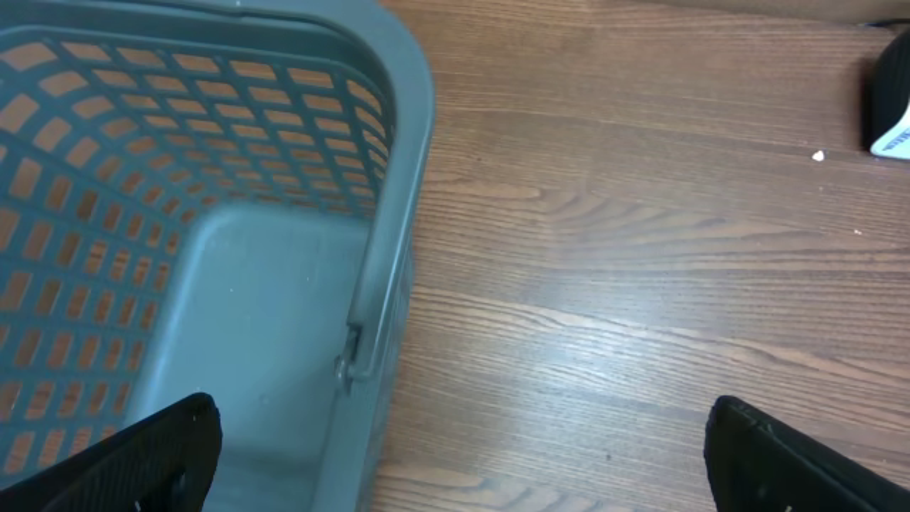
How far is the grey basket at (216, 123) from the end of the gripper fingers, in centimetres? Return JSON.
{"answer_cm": 30.5}
